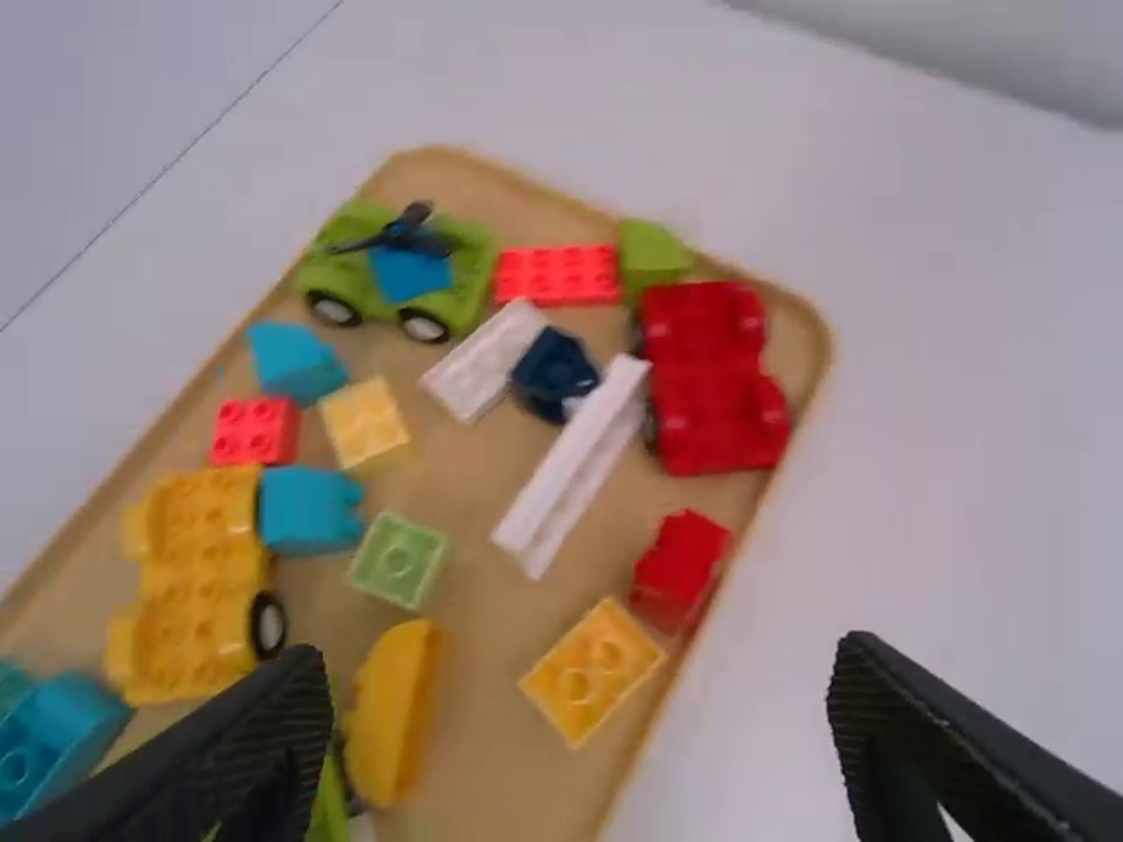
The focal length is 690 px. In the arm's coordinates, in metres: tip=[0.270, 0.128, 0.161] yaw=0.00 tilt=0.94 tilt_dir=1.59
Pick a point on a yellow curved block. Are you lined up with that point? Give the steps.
Yellow curved block: pixel (395, 707)
Going straight down, the gripper lands at: (599, 748)
Error right in the image ≈ -0.074 m
Error up in the image ≈ 0.013 m
Image right, in the arm's axes = (cos(yaw), sin(yaw)) = (cos(0.00), sin(0.00)) = (1.000, 0.000)
Image up, in the arm's axes = (-sin(yaw), cos(yaw)) = (0.000, 1.000)
Move = error right · image right + error up · image up = -0.074 · (1.000, 0.000) + 0.013 · (0.000, 1.000) = (-0.074, 0.013) m
Target = tip + move = (0.270, 0.128) + (-0.074, 0.013) = (0.196, 0.141) m
Distance to move = √((-0.074)² + 0.013²) = 0.075 m
Lined up (within 0.02 m)? 0.075 ≥ 0.02, so no
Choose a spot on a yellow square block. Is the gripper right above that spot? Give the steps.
Yellow square block: pixel (595, 670)
Going straight down, the gripper lands at: (599, 748)
Error right in the image ≈ 0.000 m
Error up in the image ≈ 0.027 m
Image right, in the arm's axes = (cos(yaw), sin(yaw)) = (cos(0.00), sin(0.00)) = (1.000, 0.000)
Image up, in the arm's axes = (-sin(yaw), cos(yaw)) = (0.000, 1.000)
Move = error right · image right + error up · image up = 0.000 · (1.000, 0.000) + 0.027 · (0.000, 1.000) = (0.000, 0.027) m
Target = tip + move = (0.270, 0.128) + (0.000, 0.027) = (0.270, 0.155) m
Distance to move = √(0.000² + 0.027²) = 0.027 m
Lined up (within 0.02 m)? 0.027 ≥ 0.02, so no
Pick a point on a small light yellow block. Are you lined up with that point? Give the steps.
Small light yellow block: pixel (364, 423)
Going straight down, the gripper lands at: (599, 748)
Error right in the image ≈ -0.104 m
Error up in the image ≈ 0.136 m
Image right, in the arm's axes = (cos(yaw), sin(yaw)) = (cos(0.00), sin(0.00)) = (1.000, 0.000)
Image up, in the arm's axes = (-sin(yaw), cos(yaw)) = (0.000, 1.000)
Move = error right · image right + error up · image up = -0.104 · (1.000, 0.000) + 0.136 · (0.000, 1.000) = (-0.104, 0.136) m
Target = tip + move = (0.270, 0.128) + (-0.104, 0.136) = (0.166, 0.264) m
Distance to move = √((-0.104)² + 0.136²) = 0.171 m
Lined up (within 0.02 m)? 0.171 ≥ 0.02, so no
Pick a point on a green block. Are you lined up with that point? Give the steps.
Green block: pixel (400, 562)
Going straight down, the gripper lands at: (599, 748)
Error right in the image ≈ -0.081 m
Error up in the image ≈ 0.071 m
Image right, in the arm's axes = (cos(yaw), sin(yaw)) = (cos(0.00), sin(0.00)) = (1.000, 0.000)
Image up, in the arm's axes = (-sin(yaw), cos(yaw)) = (0.000, 1.000)
Move = error right · image right + error up · image up = -0.081 · (1.000, 0.000) + 0.071 · (0.000, 1.000) = (-0.081, 0.071) m
Target = tip + move = (0.270, 0.128) + (-0.081, 0.071) = (0.189, 0.199) m
Distance to move = √((-0.081)² + 0.071²) = 0.108 m
Lined up (within 0.02 m)? 0.108 ≥ 0.02, so no
